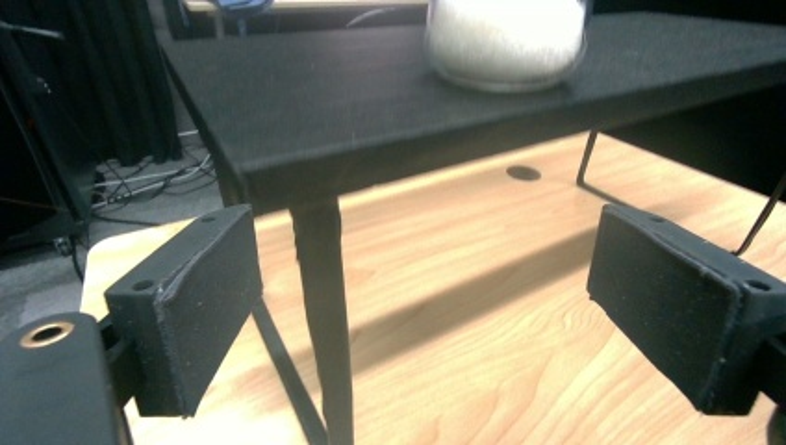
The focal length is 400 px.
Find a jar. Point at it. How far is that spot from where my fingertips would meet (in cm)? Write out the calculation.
Where the fingertips would meet: pixel (429, 230), depth ~ 11.2 cm
Jar: pixel (503, 43), depth ~ 13.6 cm
Forward = object depth - fingertip depth = 13.6 - 11.2 = 2.4 cm
Right of the fingertips ~ 2.8 cm
Down from the fingertips ~ -6.3 cm
Distance = sqrt(forward**2 + right**2 + down**2) = sqrt(2.4**2 + 2.8**2 + (-6.3)**2) = 7.3 cm
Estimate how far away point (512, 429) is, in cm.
25.0
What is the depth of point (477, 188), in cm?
51.4
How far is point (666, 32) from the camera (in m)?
0.294
